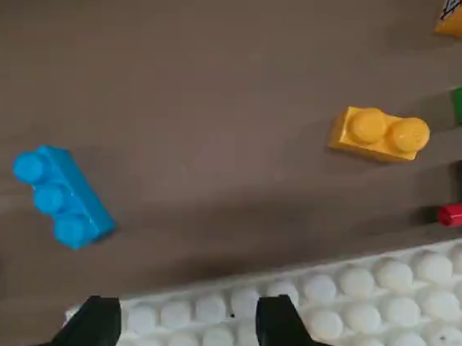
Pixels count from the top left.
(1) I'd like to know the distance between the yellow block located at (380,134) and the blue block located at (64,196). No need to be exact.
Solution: 261 millimetres
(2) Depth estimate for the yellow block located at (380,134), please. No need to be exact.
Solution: 242 millimetres
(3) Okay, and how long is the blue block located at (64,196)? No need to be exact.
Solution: 95 millimetres
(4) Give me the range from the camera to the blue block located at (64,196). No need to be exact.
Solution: 271 millimetres
